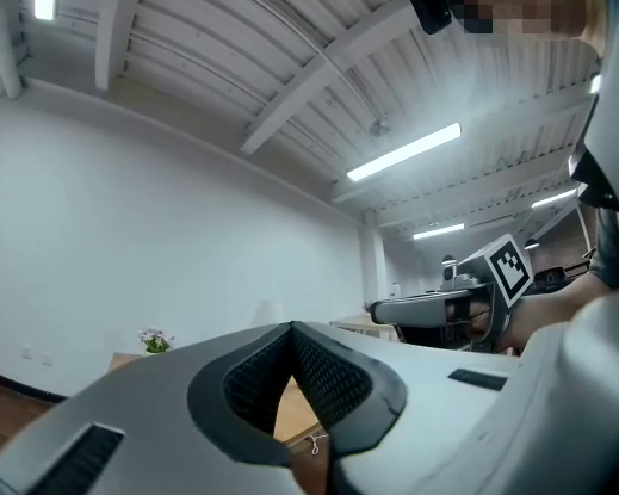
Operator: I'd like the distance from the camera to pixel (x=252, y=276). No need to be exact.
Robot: 183 centimeters
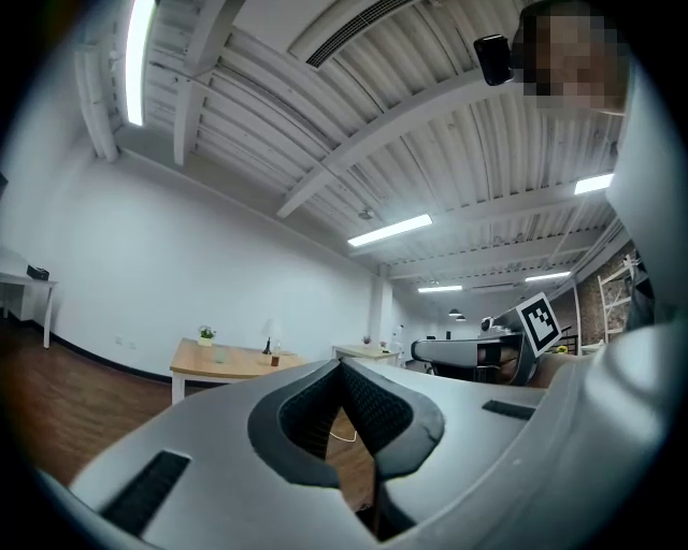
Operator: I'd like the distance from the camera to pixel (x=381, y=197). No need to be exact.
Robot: 217 centimeters
